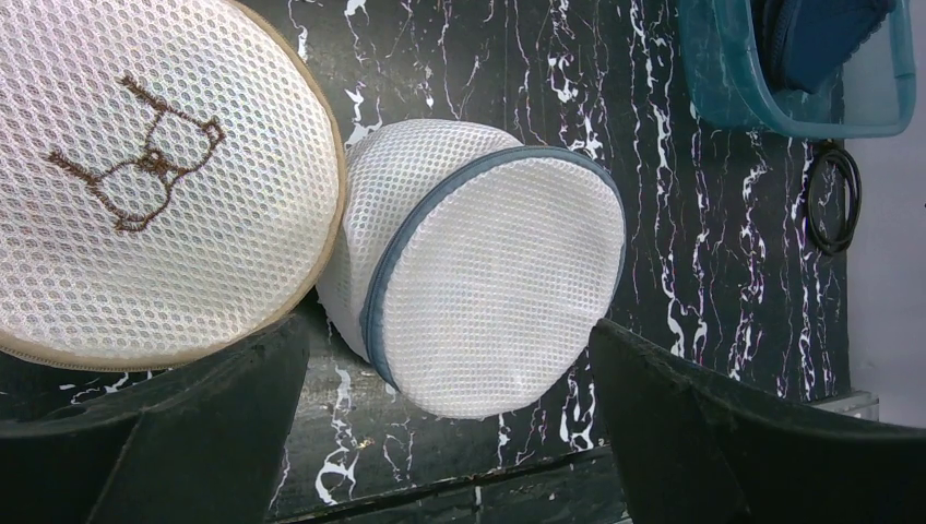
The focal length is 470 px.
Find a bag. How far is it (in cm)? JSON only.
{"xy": [467, 283], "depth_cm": 24.9}
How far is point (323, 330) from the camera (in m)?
0.31
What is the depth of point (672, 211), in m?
0.48
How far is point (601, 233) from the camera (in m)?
0.27
